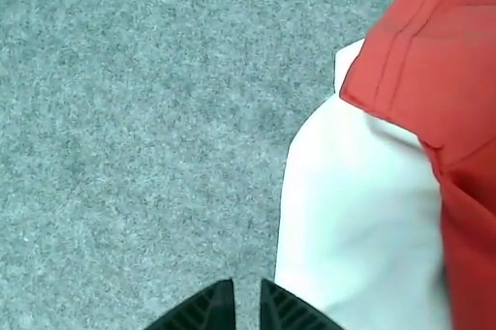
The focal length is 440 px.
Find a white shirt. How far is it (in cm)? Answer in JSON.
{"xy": [358, 255], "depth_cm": 16.4}
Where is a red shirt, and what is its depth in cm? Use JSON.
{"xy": [494, 131], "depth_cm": 14.2}
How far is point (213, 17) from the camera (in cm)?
22.4
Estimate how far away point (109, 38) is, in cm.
23.4
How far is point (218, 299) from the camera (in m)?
0.12
